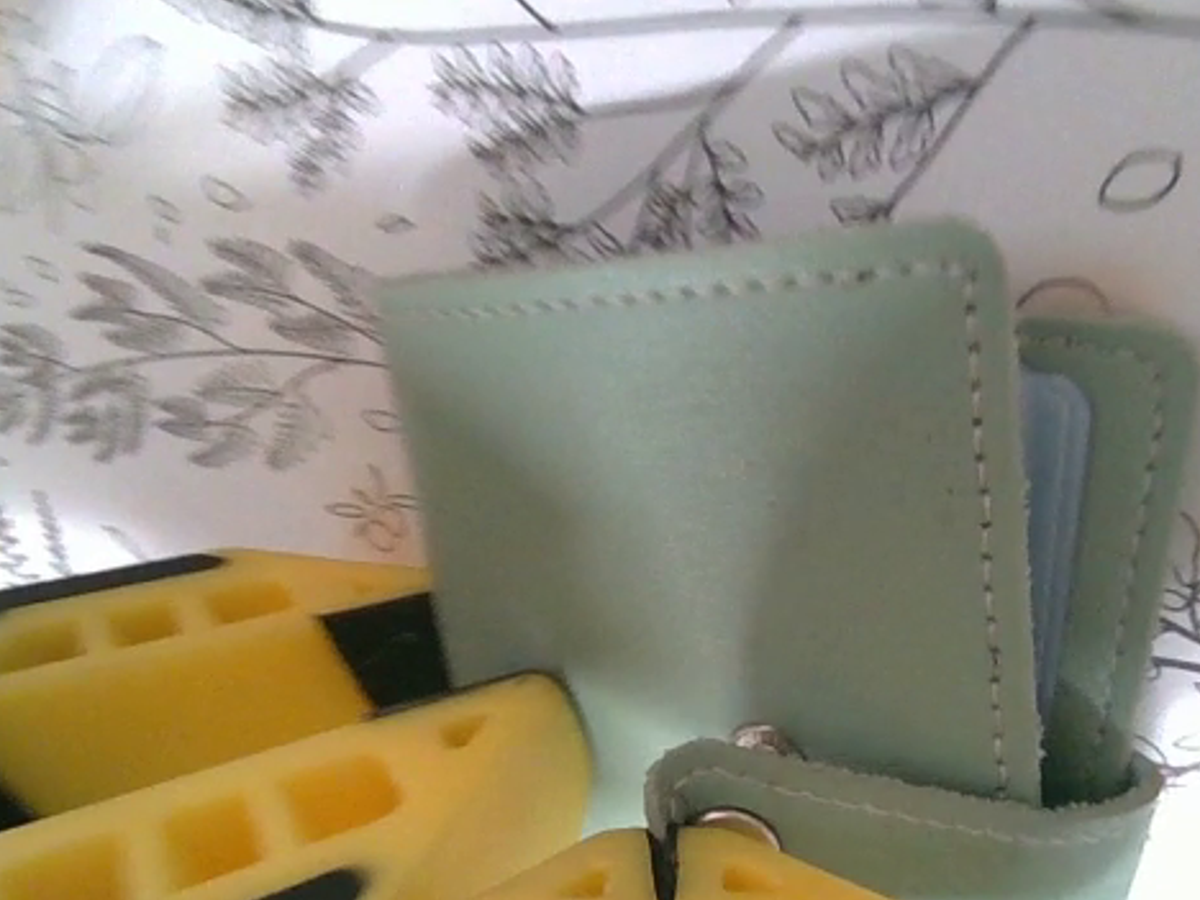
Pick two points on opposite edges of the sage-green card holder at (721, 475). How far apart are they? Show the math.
Actual span ≈ 7.7 cm
Edge pixels: (430, 552), (1153, 608)
Span in pixels = √((1153 − 430)² + (608 − 552)²) = 725 px
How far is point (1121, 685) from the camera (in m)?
0.092
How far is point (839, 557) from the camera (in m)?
0.087
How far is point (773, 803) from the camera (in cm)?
8.9
